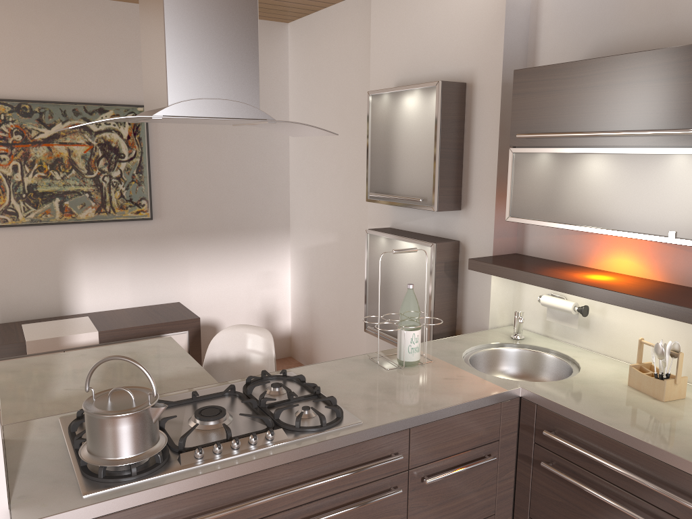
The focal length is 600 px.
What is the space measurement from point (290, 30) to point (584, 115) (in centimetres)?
309

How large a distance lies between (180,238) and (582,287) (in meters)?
3.11

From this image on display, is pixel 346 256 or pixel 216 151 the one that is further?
pixel 216 151

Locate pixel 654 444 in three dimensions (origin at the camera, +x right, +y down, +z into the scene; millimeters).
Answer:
(885, 530, 1720)

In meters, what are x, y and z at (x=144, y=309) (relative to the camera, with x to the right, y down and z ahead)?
(-1.43, 0.36, 4.26)

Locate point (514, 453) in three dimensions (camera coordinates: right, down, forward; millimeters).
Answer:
(610, 701, 2168)

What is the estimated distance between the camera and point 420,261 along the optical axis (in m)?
2.97

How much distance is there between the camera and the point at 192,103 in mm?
1520

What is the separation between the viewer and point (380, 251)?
10.7 ft

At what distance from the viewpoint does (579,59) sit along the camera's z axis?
2455 millimetres

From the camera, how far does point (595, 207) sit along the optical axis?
2.10 meters

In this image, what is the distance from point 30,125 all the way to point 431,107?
2.63 metres

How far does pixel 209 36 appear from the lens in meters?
1.53

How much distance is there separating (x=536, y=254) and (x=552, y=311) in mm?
278

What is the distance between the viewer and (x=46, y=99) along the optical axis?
3.87 m

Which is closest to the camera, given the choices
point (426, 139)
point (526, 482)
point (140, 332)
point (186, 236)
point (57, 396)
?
point (526, 482)

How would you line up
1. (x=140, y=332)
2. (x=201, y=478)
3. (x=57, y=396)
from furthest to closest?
(x=140, y=332), (x=57, y=396), (x=201, y=478)

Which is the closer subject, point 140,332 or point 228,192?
point 140,332

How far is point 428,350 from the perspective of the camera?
2520 millimetres

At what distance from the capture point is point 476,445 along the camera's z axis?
206cm

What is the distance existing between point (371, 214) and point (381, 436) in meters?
1.95

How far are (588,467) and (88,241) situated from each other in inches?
137

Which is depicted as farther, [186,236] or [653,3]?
[186,236]
